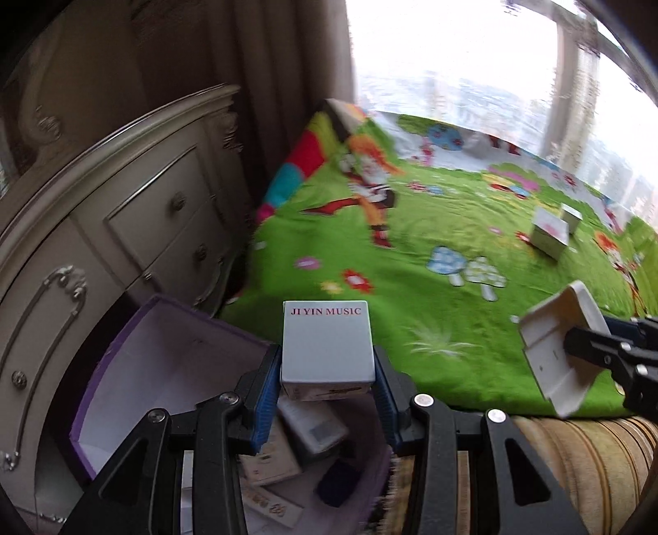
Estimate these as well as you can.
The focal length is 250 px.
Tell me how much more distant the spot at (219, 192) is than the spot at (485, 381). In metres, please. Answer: Just about 0.275 meters.
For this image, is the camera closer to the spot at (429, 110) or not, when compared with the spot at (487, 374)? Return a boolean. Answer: false
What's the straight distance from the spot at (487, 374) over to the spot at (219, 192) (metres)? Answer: They're about 0.515 meters apart.
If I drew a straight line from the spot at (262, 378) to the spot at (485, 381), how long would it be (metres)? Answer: Looks like 0.190 meters.
